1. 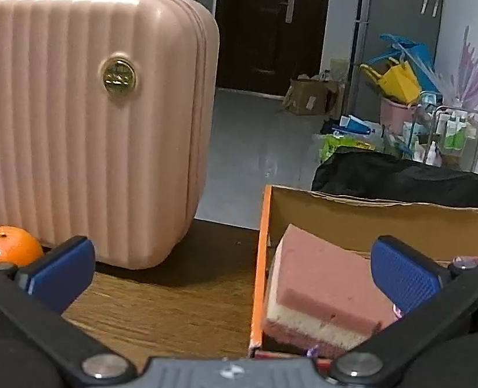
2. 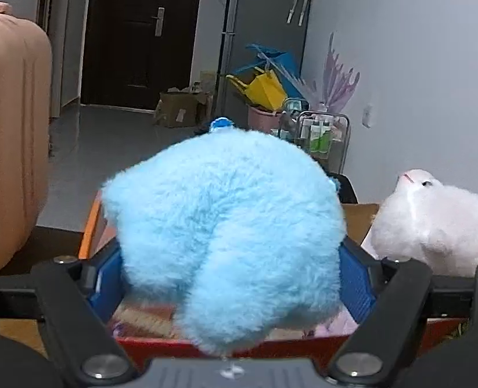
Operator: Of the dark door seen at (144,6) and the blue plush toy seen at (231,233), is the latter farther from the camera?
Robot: No
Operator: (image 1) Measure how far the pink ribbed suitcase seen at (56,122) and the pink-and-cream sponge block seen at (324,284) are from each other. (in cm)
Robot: Roughly 23.1 centimetres.
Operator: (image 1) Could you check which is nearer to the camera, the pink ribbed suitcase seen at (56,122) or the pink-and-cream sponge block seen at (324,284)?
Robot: Should be the pink-and-cream sponge block.
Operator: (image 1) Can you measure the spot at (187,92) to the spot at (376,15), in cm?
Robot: Roughly 261.9 centimetres in a straight line.
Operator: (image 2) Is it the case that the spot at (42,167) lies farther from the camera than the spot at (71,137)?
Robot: No
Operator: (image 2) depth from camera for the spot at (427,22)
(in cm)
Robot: Roughly 128.8 centimetres.
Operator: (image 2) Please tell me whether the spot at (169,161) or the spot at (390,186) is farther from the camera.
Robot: The spot at (390,186) is the farther one.
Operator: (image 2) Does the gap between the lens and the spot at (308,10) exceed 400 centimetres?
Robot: No
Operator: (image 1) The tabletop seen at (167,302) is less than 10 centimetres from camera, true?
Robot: No
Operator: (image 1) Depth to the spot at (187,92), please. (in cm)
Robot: The depth is 32.2 centimetres.
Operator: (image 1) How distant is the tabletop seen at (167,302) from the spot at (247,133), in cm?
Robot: 300.8 centimetres
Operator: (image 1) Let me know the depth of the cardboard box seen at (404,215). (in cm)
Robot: 42.2 centimetres or so.
